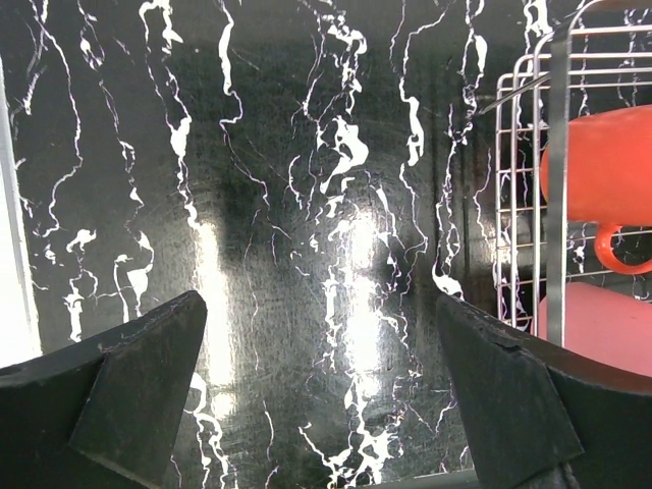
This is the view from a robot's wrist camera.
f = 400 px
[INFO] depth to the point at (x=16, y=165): 27.1 centimeters
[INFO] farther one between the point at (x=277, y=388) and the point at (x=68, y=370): The point at (x=277, y=388)
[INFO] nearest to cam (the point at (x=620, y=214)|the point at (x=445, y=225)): The point at (x=620, y=214)
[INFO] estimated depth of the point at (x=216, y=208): 29.6 centimeters
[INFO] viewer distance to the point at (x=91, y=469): 7.6 centimeters
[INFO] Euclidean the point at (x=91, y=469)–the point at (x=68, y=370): 2.1 centimeters
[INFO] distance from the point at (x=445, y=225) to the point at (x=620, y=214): 11.8 centimeters
